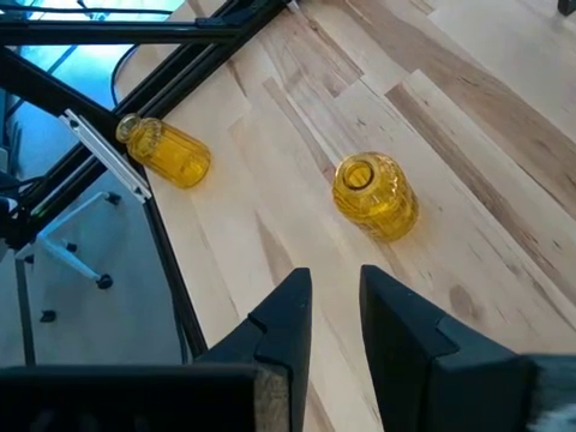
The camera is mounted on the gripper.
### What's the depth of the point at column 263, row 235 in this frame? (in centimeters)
The point at column 263, row 235 appears at a camera distance of 44.2 cm.

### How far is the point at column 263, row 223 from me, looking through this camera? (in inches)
The point at column 263, row 223 is at a depth of 17.6 in.

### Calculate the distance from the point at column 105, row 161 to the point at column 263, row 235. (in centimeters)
From the point at column 105, row 161 to the point at column 263, row 235 it is 26.3 cm.

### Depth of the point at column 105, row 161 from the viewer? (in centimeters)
Relative to the camera, the point at column 105, row 161 sits at a depth of 53.9 cm.

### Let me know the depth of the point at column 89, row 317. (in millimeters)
Along the camera's viewing axis, the point at column 89, row 317 is 1792 mm out.

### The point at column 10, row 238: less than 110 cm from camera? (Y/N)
Y

